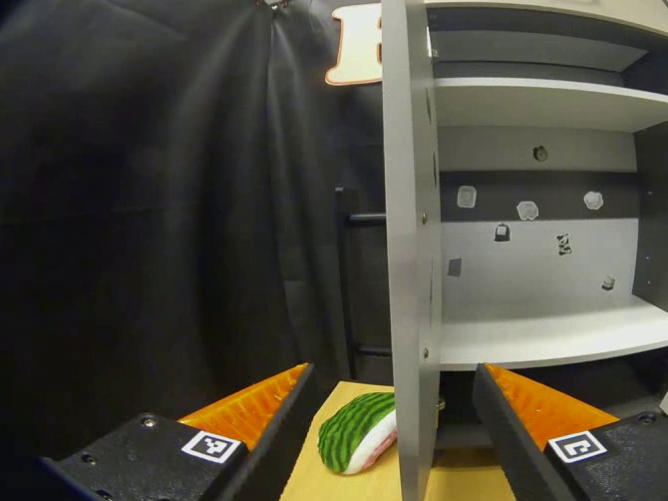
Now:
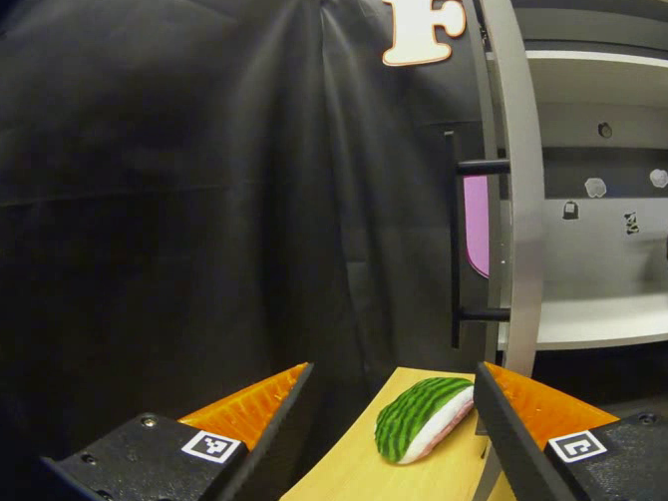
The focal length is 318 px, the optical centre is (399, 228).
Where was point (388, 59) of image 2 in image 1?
[331, 78]
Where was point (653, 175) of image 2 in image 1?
[587, 197]
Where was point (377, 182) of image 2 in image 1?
[314, 201]
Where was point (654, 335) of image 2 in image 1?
[583, 355]
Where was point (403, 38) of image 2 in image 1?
[347, 56]
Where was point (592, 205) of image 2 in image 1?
[524, 227]
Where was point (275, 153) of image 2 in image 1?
[214, 172]
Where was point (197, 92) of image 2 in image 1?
[142, 112]
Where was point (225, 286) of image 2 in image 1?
[165, 305]
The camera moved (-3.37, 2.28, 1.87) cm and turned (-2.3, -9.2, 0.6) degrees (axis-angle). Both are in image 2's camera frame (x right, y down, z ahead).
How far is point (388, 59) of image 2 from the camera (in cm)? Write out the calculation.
Same point in image 1: (331, 78)
Lens distortion: too large to triangulate
Depth by eye: about 71.3 cm
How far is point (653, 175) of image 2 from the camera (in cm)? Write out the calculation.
Same point in image 1: (587, 197)
Lens distortion: too large to triangulate
Depth by eye: about 51.0 cm
